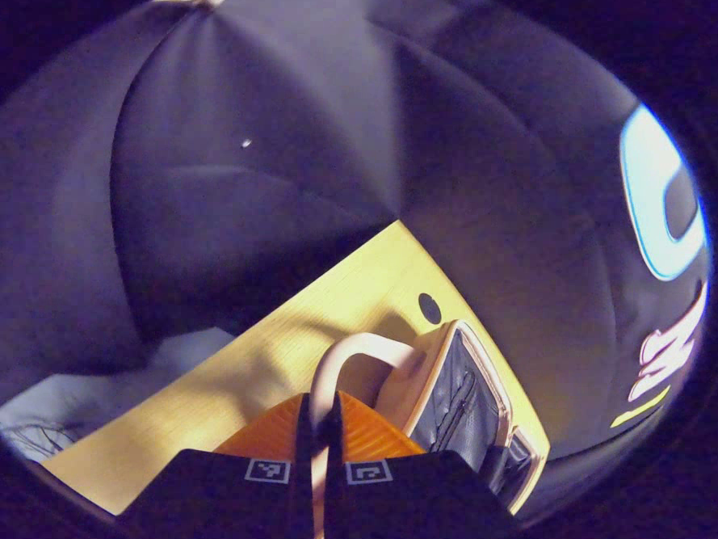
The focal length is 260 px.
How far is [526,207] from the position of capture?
0.30 m

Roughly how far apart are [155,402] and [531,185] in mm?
471

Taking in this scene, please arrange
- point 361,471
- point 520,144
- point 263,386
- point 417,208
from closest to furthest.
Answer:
point 361,471, point 263,386, point 520,144, point 417,208

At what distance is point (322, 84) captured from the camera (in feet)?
0.77

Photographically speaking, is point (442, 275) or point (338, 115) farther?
point (442, 275)

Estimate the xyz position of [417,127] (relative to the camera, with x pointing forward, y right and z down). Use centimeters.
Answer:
(30.2, 8.8, -22.1)

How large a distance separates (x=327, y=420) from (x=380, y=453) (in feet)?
0.16

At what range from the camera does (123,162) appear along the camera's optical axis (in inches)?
6.99

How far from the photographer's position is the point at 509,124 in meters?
0.24

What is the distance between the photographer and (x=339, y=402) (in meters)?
0.12

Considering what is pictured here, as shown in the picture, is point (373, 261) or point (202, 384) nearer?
point (202, 384)

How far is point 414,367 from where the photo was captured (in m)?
0.21

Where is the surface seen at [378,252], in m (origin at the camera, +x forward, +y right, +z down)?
(0.363, 0.028, -0.027)

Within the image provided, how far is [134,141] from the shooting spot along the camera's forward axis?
0.17 meters

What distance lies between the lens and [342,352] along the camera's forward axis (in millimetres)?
157

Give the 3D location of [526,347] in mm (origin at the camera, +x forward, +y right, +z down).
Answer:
(394, 324, 158)

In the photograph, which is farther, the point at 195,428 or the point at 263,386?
the point at 263,386

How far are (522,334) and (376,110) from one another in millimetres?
467

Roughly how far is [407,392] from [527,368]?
0.40 m

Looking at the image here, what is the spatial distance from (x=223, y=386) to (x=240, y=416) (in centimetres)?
3.0

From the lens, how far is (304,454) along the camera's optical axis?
7.2 centimetres

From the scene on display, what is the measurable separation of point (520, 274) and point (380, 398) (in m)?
0.30

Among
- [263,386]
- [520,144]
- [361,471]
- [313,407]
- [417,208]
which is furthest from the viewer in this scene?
[417,208]
